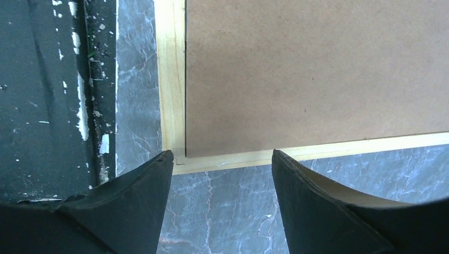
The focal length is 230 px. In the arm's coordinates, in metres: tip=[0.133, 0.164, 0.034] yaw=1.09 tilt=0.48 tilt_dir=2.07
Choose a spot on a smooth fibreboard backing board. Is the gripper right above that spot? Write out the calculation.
Smooth fibreboard backing board: at (322, 71)
Where the gripper would land: (212, 136)
Gap right in the picture ≈ 0.085 m
Gap up in the picture ≈ 0.042 m
Picture right, in the arm's axes = (cos(yaw), sin(yaw)) = (cos(1.09), sin(1.09)) = (0.462, 0.887)
Picture up, in the arm's axes = (-sin(yaw), cos(yaw)) = (-0.887, 0.462)
Move = gap right × picture right + gap up × picture up = 0.085 × (0.462, 0.887) + 0.042 × (-0.887, 0.462) = (0.002, 0.095) m
Target = tip + move = (0.133, 0.164) + (0.002, 0.095) = (0.135, 0.259) m
Distance to move = √(0.002² + 0.095²) = 0.095 m
Lined up (within 0.02 m)? 0.095 ≥ 0.02, so no
